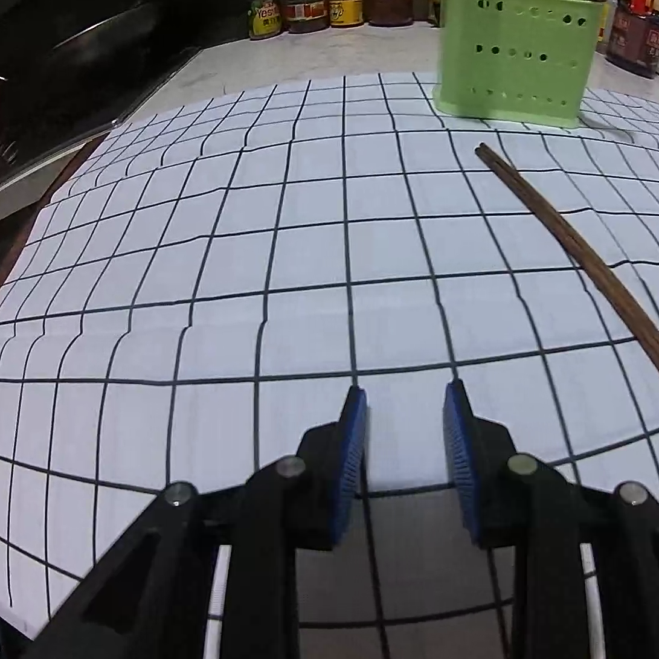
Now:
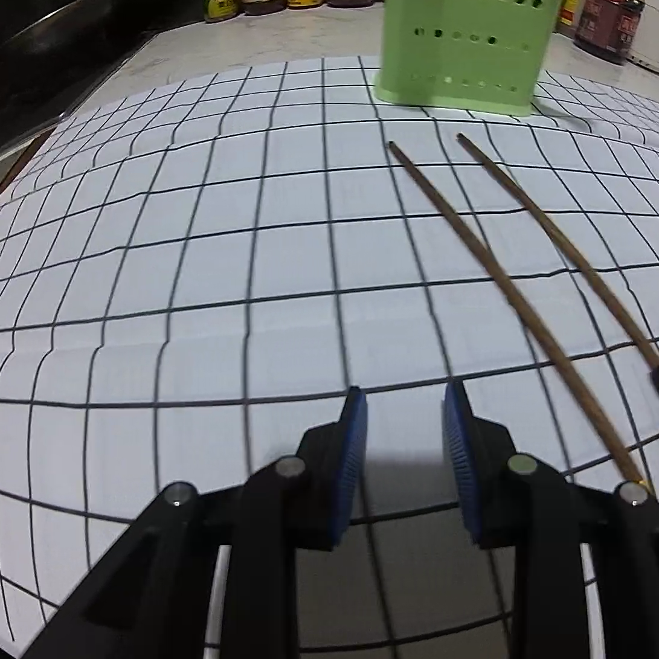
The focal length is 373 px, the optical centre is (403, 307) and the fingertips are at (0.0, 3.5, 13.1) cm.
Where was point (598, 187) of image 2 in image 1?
[646, 192]
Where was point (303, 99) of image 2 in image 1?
[370, 110]
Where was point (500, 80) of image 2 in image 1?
[551, 94]
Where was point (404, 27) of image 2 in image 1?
[464, 45]
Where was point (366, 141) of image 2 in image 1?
[436, 149]
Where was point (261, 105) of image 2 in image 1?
[329, 114]
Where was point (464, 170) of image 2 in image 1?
[528, 176]
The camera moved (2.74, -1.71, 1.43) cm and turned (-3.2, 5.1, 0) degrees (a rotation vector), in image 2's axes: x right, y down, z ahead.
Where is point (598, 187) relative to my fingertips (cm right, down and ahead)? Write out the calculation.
In image 1: (646, 192)
Lens distortion: too large to triangulate
Estimated depth ~ 23.8 cm
Right of the camera ~ 14.4 cm
Down from the camera ~ -8.8 cm
Offset = (right, down, depth) - fingertips = (14.4, -8.8, 23.8) - (0.0, 3.5, 13.1) = (14.4, -12.3, 10.7) cm
Would the fingertips close on that exact spot? no
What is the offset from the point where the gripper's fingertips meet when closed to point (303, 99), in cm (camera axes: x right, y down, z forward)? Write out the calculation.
In image 1: (370, 110)
Lens distortion: too large to triangulate
Estimated depth ~ 26.9 cm
Right of the camera ~ -8.4 cm
Down from the camera ~ -17.4 cm
Offset = (right, down, depth) - fingertips = (-8.4, -17.4, 26.9) - (0.0, 3.5, 13.1) = (-8.4, -20.9, 13.8) cm
Would the fingertips close on that exact spot? no
